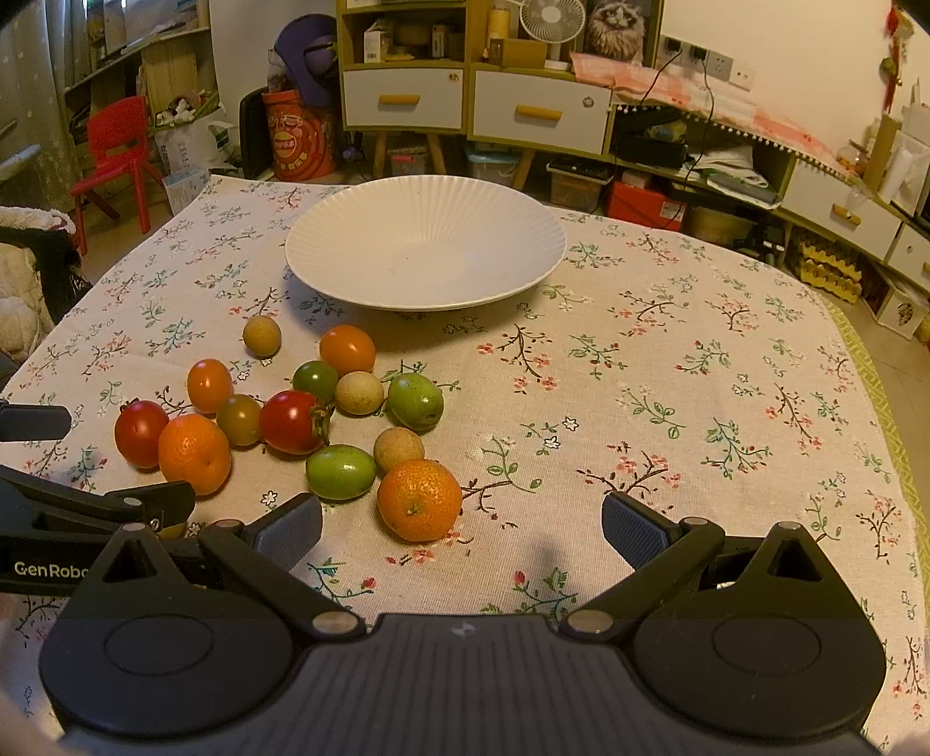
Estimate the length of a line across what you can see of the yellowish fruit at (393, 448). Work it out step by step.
Physical span ≈ 2.4 cm
Opposite edges: (373, 456), (420, 438)
Apparent span = √((420 − 373)² + (456 − 438)²) = 50 px
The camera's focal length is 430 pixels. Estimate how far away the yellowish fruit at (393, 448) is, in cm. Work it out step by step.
Depth = focal length × physical span ÷ apparent span = 430 × 2.4 ÷ 50 = 20.6 cm
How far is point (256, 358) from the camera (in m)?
0.275
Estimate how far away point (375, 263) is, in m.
0.331
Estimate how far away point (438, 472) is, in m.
0.186
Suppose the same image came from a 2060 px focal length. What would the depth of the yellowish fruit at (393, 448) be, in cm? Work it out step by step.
Depth = focal length × physical span ÷ apparent span = 2060 × 2.4 ÷ 50 = 98.9 cm
